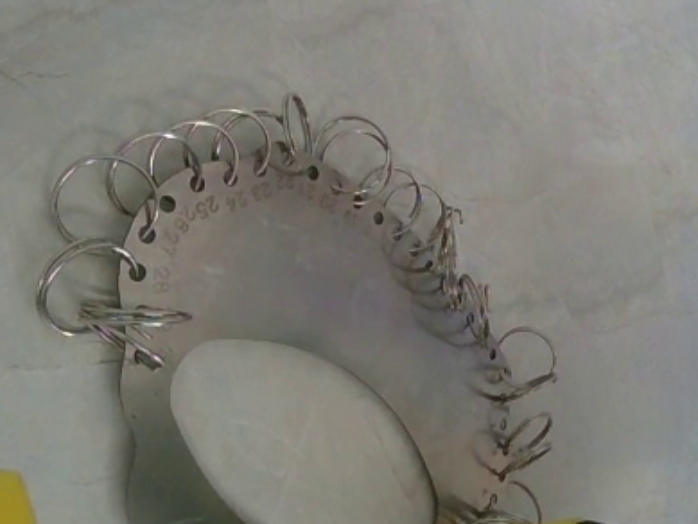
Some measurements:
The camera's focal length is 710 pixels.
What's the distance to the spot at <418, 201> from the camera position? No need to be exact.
9 inches
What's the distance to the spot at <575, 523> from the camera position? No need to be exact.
9 inches
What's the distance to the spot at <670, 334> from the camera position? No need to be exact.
14 inches
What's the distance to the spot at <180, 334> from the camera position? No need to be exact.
7 inches
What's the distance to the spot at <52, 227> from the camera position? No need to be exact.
6 inches
